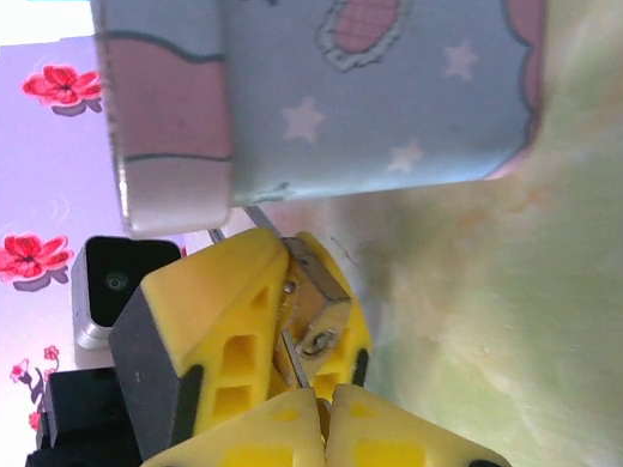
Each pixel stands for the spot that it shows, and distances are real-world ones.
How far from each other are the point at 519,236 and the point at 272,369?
2.72 inches

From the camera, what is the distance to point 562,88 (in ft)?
0.27

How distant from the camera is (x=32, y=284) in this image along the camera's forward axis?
688 mm

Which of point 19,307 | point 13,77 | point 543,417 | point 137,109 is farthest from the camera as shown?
point 13,77

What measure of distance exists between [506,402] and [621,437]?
28 millimetres

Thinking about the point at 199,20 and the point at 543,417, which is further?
the point at 543,417

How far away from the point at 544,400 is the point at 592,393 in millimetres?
13

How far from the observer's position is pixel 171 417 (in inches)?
4.17

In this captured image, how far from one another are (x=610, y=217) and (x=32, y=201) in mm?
788

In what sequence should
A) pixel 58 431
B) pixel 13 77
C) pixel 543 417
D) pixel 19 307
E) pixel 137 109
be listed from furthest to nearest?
pixel 13 77, pixel 19 307, pixel 58 431, pixel 543 417, pixel 137 109

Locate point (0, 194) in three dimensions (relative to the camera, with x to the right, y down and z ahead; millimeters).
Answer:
(-464, -58, 692)

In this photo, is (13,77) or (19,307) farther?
(13,77)

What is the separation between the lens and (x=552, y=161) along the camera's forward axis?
86mm

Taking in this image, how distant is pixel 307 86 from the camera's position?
0.07m

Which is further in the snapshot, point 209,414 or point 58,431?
point 58,431

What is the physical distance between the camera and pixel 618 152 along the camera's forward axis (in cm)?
7.4

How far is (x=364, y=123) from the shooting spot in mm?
78

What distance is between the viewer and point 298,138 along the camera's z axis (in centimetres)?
7.5

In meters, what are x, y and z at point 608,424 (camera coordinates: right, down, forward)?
(0.053, 0.034, 0.082)

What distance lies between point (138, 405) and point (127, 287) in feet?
0.25

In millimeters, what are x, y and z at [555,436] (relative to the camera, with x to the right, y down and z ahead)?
(50, 41, 94)

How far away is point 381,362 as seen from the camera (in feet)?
0.53

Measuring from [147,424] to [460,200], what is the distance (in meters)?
0.10
